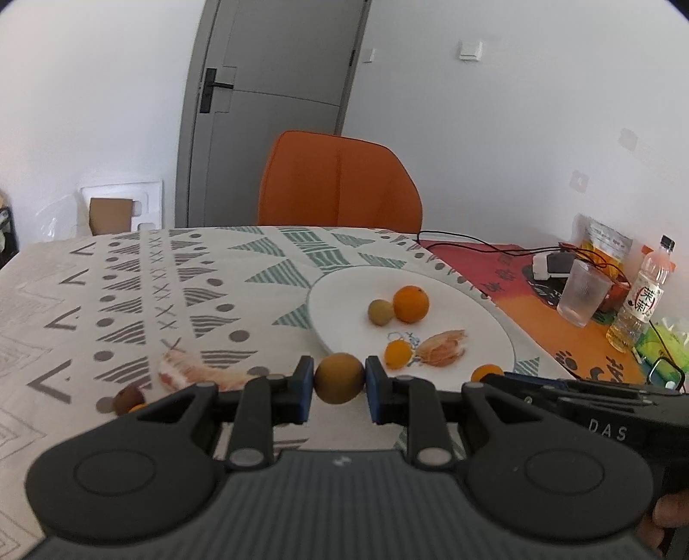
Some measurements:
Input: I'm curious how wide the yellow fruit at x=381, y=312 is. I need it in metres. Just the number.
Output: 0.027
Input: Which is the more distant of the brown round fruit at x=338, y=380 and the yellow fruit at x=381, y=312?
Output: yellow fruit
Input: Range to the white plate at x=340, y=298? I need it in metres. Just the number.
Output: 0.324
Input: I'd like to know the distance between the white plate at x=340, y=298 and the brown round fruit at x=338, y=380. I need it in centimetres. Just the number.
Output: 19.6
